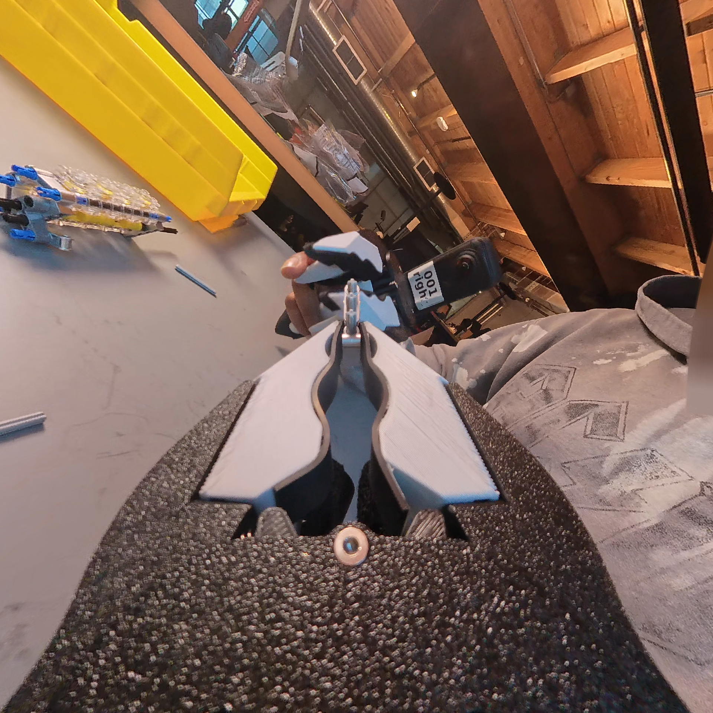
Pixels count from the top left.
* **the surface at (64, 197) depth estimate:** 17.3 centimeters
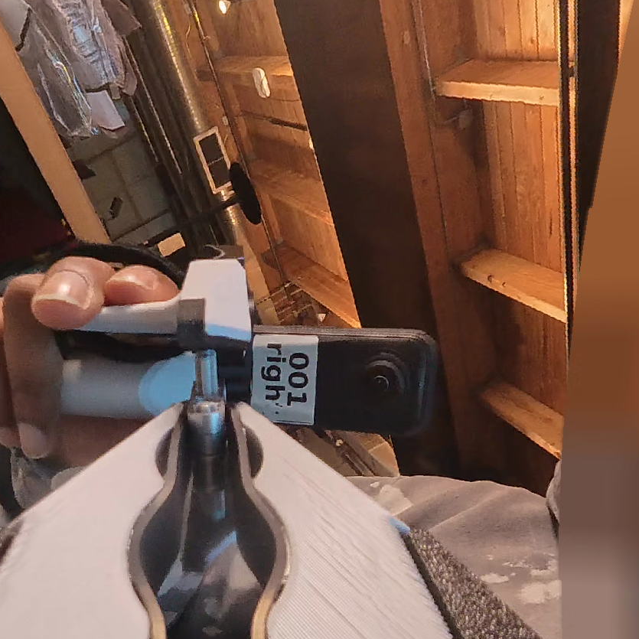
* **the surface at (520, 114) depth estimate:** 430.6 centimeters
